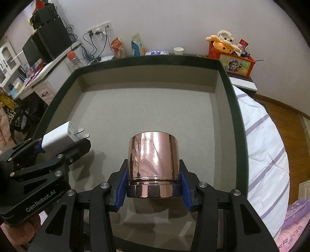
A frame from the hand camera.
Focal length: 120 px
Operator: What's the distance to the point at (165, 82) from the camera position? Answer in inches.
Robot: 7.4 in.
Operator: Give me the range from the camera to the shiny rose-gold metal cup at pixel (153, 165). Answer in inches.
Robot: 3.4 in.
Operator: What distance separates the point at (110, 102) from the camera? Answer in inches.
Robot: 7.7 in.
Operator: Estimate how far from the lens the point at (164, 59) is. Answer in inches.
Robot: 6.2 in.
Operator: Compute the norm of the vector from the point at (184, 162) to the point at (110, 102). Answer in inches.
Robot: 6.0 in.
